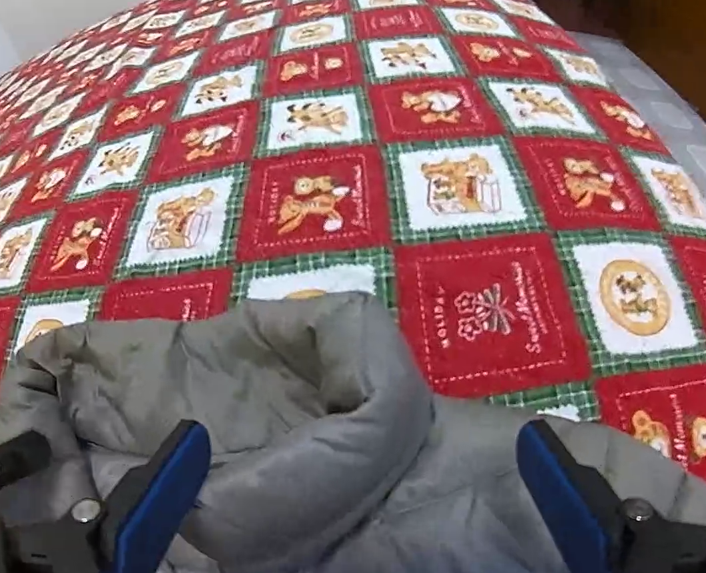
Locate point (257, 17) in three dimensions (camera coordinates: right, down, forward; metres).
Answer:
(-0.132, -0.376, 0.474)

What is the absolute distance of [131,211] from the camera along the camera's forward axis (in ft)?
0.915

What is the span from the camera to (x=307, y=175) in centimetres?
27.3

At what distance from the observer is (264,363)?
18.4 centimetres

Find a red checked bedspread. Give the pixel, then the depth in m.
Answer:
(440, 139), 0.279 m

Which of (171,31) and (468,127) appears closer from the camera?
(468,127)

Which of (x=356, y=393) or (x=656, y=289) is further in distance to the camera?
(x=656, y=289)

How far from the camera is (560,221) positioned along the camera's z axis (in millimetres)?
228

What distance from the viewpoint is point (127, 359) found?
184mm

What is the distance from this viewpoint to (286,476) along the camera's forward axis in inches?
4.84

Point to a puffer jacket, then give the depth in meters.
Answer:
(347, 512), 0.133 meters

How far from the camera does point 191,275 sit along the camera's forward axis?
240 mm

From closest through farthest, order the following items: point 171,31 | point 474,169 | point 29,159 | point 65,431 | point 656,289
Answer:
point 65,431, point 656,289, point 474,169, point 29,159, point 171,31

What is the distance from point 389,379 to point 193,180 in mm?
226

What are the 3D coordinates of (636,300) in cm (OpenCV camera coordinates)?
(16.1, 0.5, 19.5)

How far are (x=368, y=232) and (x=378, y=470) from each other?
0.142 meters

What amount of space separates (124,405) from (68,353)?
0.149 ft

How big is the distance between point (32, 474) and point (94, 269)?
0.160 meters

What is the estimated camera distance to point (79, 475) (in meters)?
0.153
